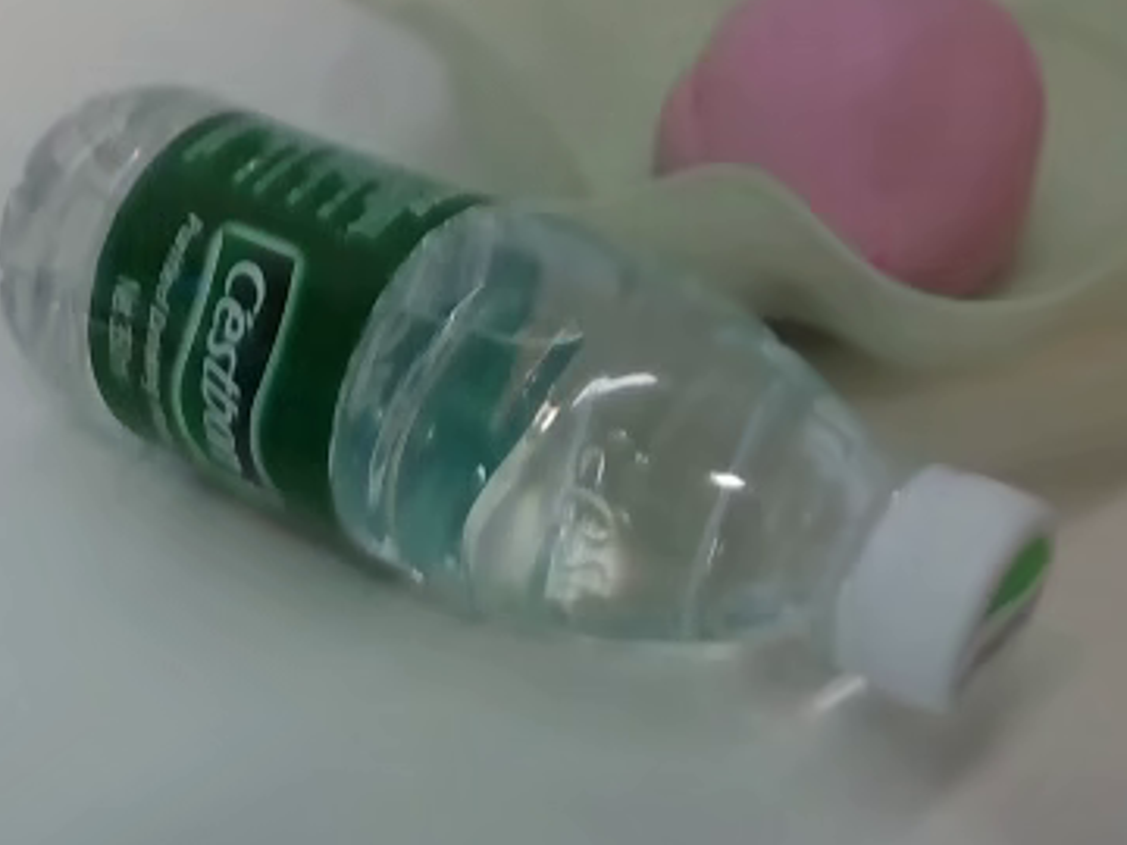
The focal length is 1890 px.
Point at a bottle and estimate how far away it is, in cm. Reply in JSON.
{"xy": [411, 364], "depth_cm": 27.9}
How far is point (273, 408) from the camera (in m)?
0.292
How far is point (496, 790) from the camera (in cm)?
29.0
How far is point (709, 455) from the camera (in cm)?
26.7
